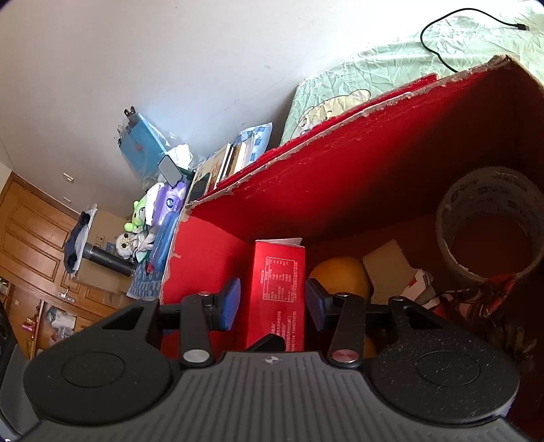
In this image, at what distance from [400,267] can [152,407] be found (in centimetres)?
16.1

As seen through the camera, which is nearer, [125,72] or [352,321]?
[352,321]

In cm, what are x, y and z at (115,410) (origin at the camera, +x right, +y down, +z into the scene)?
(-3.2, 3.8, 3.2)

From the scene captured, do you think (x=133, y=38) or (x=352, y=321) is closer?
(x=352, y=321)

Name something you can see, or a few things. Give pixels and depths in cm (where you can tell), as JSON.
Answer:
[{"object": "beige card", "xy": [388, 268], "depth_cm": 16.0}, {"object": "purple wipes pack", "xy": [168, 203], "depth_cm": 65.2}, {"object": "wooden door", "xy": [31, 244]}, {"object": "tape roll", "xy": [490, 220], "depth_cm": 14.2}]

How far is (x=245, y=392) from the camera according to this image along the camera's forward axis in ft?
0.15

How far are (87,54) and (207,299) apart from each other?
795 millimetres

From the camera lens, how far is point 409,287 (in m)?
0.14

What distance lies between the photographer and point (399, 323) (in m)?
0.07

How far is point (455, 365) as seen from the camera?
0.144 ft

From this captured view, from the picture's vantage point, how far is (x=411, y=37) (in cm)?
31.3

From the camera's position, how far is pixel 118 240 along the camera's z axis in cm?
87.3

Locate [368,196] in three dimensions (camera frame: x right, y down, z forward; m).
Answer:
(0.073, -0.019, 0.186)

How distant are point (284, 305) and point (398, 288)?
0.09 m

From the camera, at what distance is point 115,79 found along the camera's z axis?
0.54 meters

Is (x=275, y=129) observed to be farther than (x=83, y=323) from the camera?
No

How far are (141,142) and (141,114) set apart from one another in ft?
0.30

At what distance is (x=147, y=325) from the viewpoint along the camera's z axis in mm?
67
